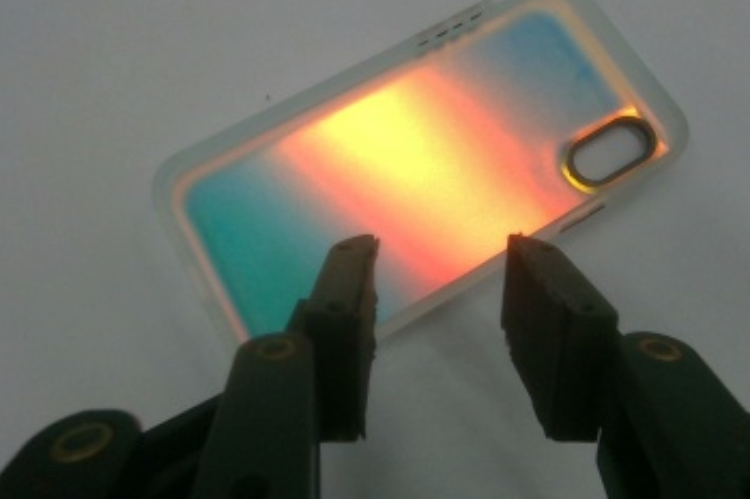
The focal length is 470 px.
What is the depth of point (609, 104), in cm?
15.4
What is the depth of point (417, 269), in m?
0.140
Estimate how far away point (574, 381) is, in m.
0.073
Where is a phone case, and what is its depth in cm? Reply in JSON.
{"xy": [448, 149], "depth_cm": 14.8}
